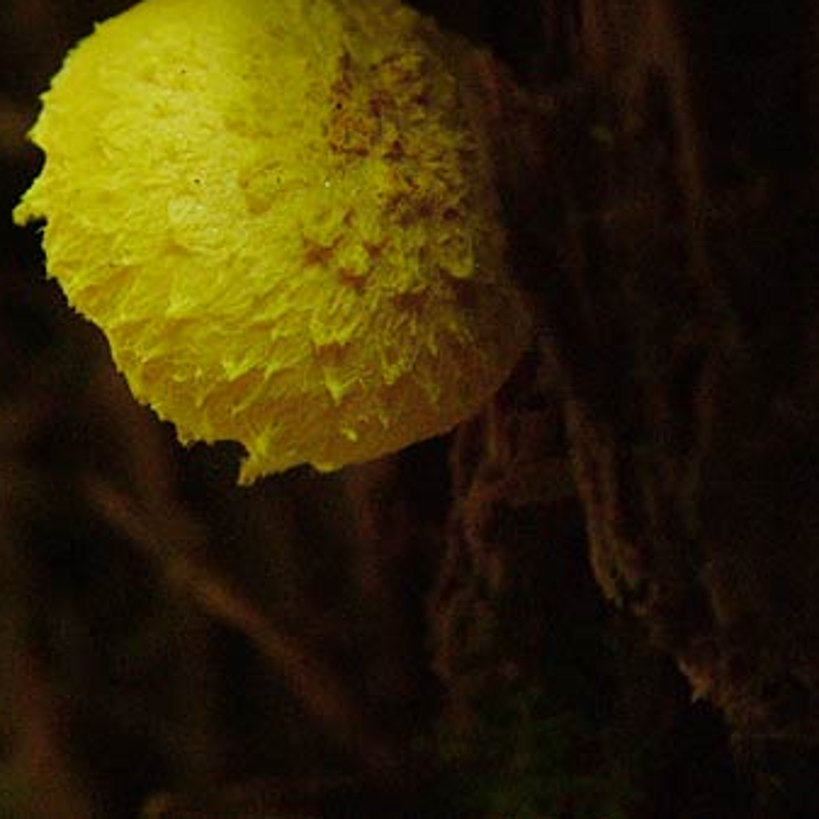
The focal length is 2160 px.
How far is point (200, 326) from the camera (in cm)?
11.6
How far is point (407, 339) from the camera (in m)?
0.117
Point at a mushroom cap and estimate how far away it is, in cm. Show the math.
Position in the image: (283, 215)
Edges: (127, 10), (443, 428)
Apparent size = √((443 − 127)² + (428 − 10)²) = 524 px
Actual size ≈ 2.9 cm
Distance = focal length × actual size ÷ apparent size = 2160 × 2.9 ÷ 524 = 12.0 cm
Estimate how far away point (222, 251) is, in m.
0.117
